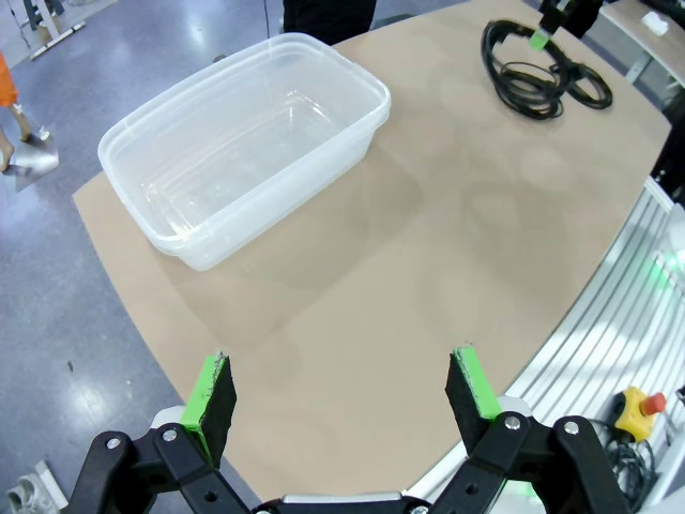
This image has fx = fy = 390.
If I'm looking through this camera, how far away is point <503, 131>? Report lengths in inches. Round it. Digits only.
23
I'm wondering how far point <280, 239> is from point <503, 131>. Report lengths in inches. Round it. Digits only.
16
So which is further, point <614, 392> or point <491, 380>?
point <614, 392>
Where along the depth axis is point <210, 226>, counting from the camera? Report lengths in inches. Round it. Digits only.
14
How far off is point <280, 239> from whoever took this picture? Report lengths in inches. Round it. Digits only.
19
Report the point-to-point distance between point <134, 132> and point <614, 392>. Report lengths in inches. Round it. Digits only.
35
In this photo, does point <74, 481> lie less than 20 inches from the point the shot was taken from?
Nope.
